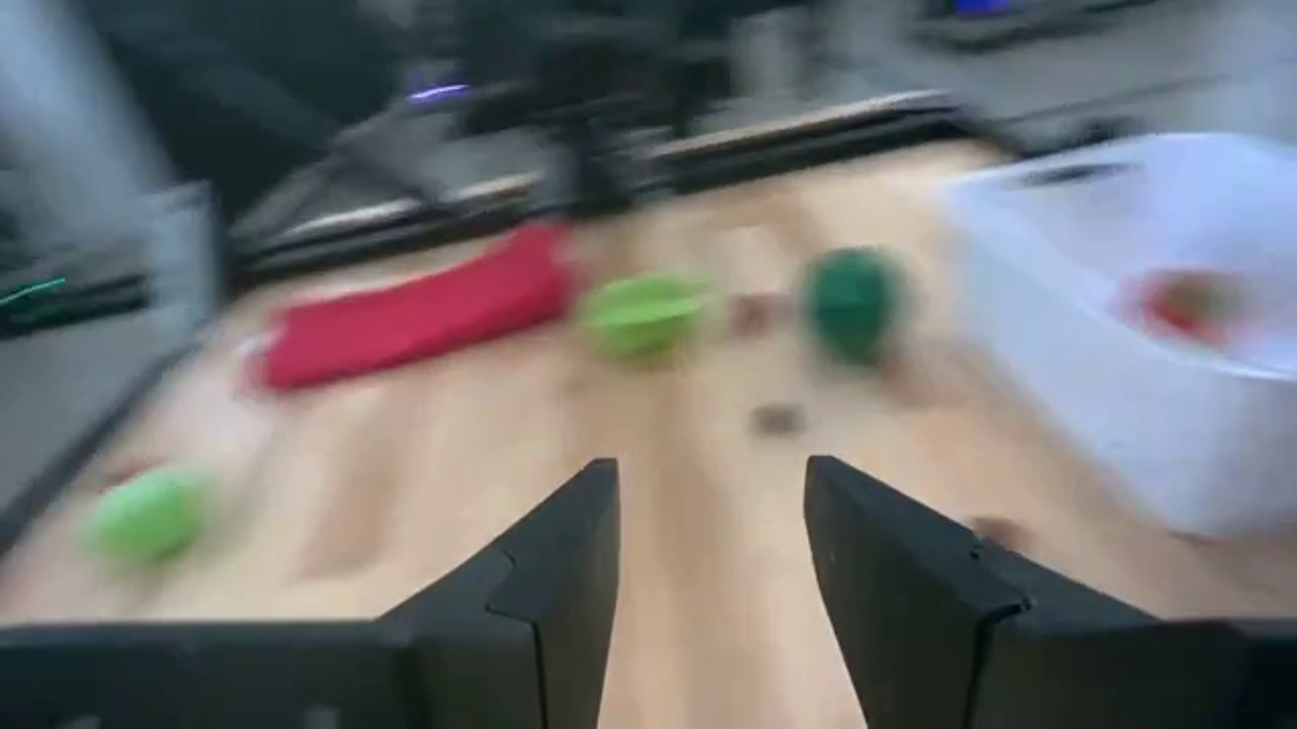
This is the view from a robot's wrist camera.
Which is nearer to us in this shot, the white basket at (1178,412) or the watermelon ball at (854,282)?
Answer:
white basket
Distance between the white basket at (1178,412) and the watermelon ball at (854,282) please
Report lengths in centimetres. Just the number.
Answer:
15.6
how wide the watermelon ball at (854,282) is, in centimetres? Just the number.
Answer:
4.9
